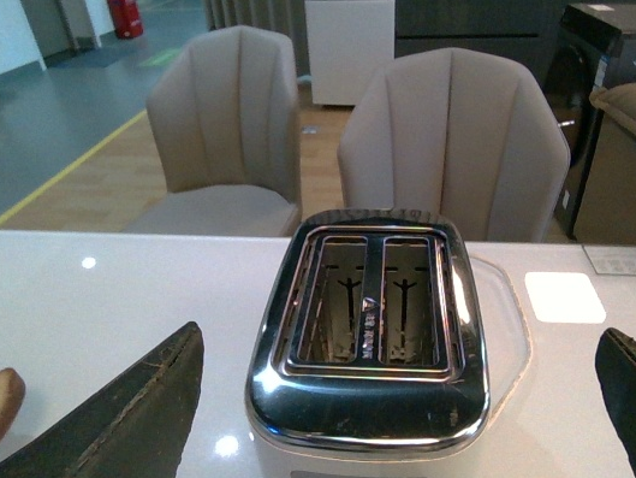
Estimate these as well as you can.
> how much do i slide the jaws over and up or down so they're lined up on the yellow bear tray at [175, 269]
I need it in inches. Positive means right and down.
no yellow bear tray in this image
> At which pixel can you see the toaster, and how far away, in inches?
[366, 350], 12.3 in
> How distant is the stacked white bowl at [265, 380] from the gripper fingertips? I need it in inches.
not in frame
